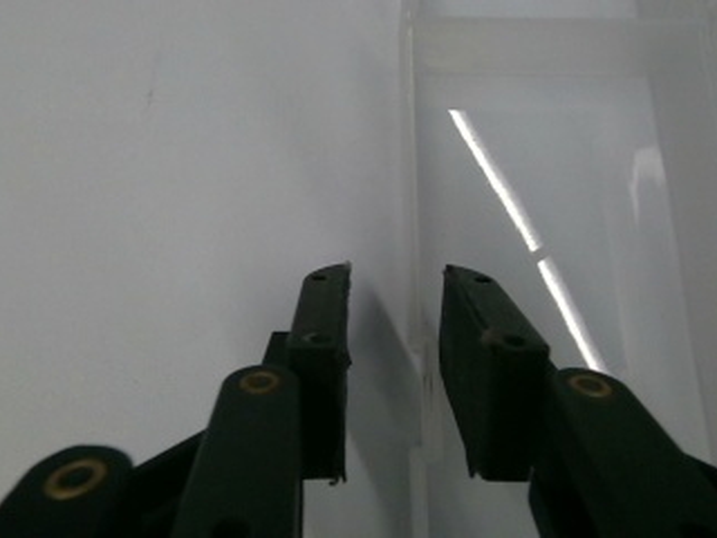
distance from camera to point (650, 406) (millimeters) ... 113
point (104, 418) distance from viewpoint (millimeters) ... 110
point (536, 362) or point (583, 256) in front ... point (536, 362)
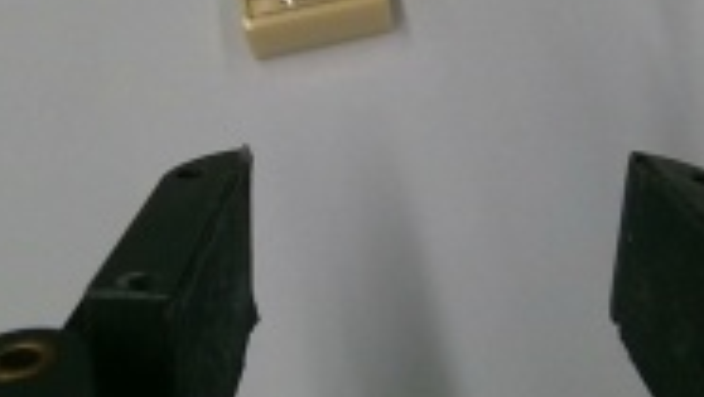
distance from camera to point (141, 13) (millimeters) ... 195
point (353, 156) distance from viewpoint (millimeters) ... 174
